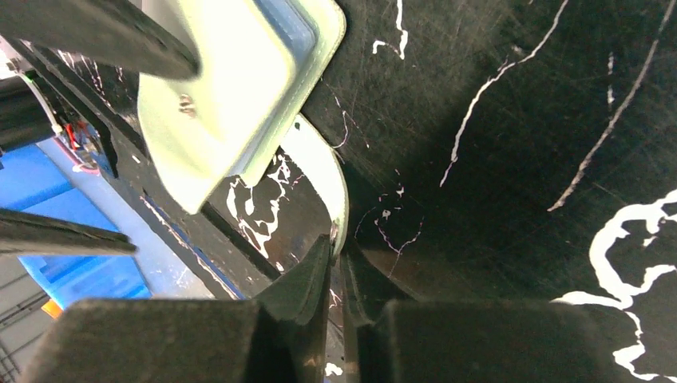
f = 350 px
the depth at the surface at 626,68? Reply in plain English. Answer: It's roughly 6.5 centimetres from the lens.
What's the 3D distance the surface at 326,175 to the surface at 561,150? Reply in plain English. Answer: Looks like 8.0 centimetres.
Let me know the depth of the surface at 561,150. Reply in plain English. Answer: Around 7.9 centimetres.
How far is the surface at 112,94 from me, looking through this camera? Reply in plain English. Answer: It's 24.4 centimetres away.
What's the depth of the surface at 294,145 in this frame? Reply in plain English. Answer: That's 13.9 centimetres.
